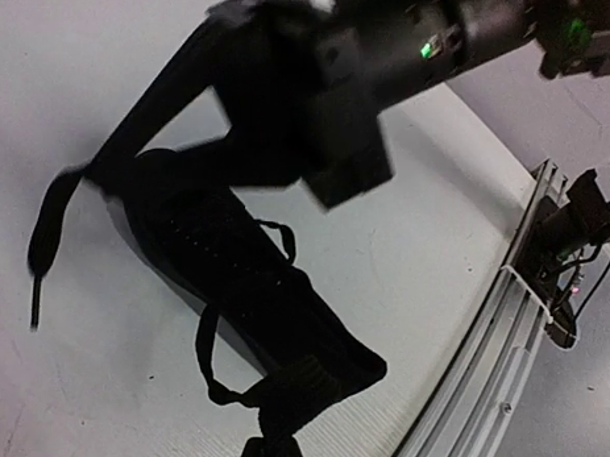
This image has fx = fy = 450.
For the spot at pixel 374,227 versus the spot at pixel 1,361, closer to the camera is the spot at pixel 1,361.
From the lens, the spot at pixel 191,455 is about 279 millimeters away.
Checking the spot at pixel 115,393 against the spot at pixel 406,387, the farther from the camera turns out to be the spot at pixel 406,387.
Between the spot at pixel 7,106 and the spot at pixel 347,16, the one that lies farther from the camera is the spot at pixel 7,106.
